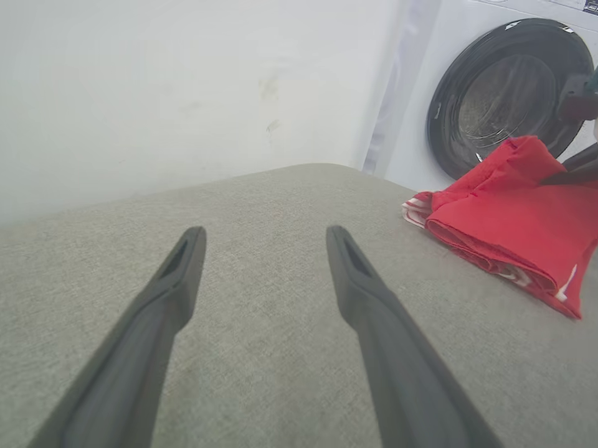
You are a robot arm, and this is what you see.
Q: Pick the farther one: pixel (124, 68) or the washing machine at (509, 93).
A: Of pixel (124, 68) and the washing machine at (509, 93), the one sitting further away is the washing machine at (509, 93).
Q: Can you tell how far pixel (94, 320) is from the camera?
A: The camera's distance to pixel (94, 320) comes out to 17.3 cm.
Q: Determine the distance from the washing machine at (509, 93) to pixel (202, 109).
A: The vector from the washing machine at (509, 93) to pixel (202, 109) has a length of 85.5 cm.
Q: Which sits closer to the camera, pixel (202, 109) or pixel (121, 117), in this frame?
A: Pixel (202, 109) and pixel (121, 117) differ in depth, and the closer of them is pixel (121, 117).
